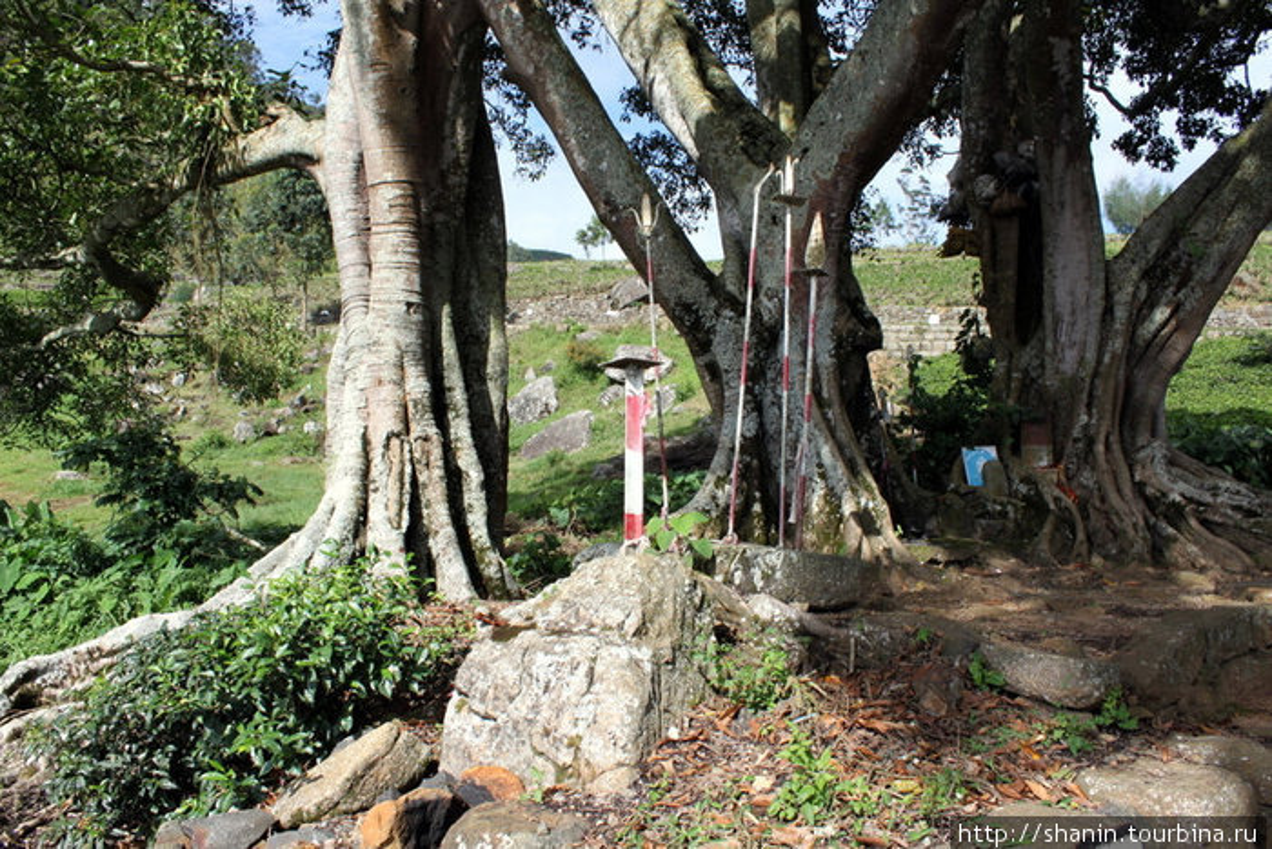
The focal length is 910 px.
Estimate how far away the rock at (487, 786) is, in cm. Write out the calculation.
Edges: (457, 788), (520, 779)
True span ≈ 25.5 cm
Span in the image = sqrt((520 - 457)^2 + (788 - 779)^2) = 64 px
Depth = focal length * true span / span in the image = 910 * 25.5 / 64 = 362.6 cm
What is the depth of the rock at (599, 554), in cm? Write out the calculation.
Edges: (571, 563), (621, 544)
True span ≈ 33.7 cm
Span in the image = sqrt((621 - 571)^2 + (563 - 544)^2) = 53 px
Depth = focal length * true span / span in the image = 910 * 33.7 / 53 = 578.6 cm
